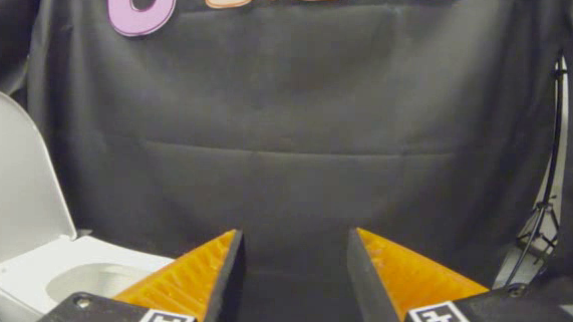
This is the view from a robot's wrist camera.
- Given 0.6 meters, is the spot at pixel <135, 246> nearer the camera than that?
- no
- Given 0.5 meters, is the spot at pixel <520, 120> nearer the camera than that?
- no
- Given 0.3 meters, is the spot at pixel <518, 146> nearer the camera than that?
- no
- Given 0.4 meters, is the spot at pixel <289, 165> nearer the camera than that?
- no
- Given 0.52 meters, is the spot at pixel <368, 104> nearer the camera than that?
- no
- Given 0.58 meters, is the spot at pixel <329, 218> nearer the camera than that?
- no
